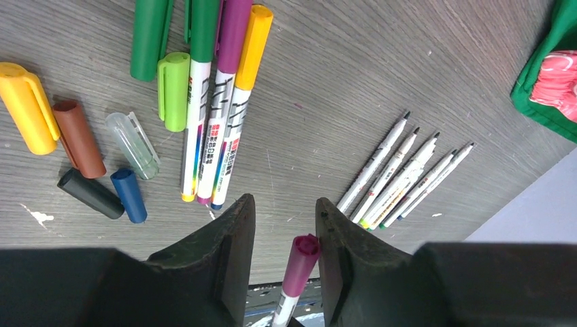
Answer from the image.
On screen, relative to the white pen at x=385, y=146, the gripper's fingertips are lower.
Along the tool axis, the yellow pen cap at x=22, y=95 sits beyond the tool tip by 16 mm.
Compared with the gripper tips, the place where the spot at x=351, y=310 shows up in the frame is lower.
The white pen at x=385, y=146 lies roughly 152 mm from the fingertips.
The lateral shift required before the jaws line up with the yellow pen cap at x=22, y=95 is 106 mm to the left.
